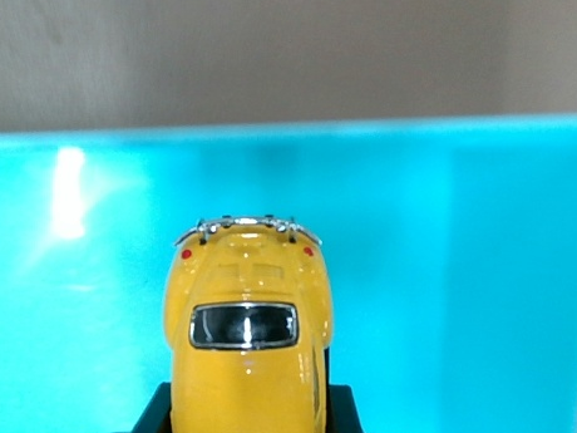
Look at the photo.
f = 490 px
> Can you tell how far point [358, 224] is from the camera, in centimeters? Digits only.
22.8
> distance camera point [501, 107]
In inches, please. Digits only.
9.2
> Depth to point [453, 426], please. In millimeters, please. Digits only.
255
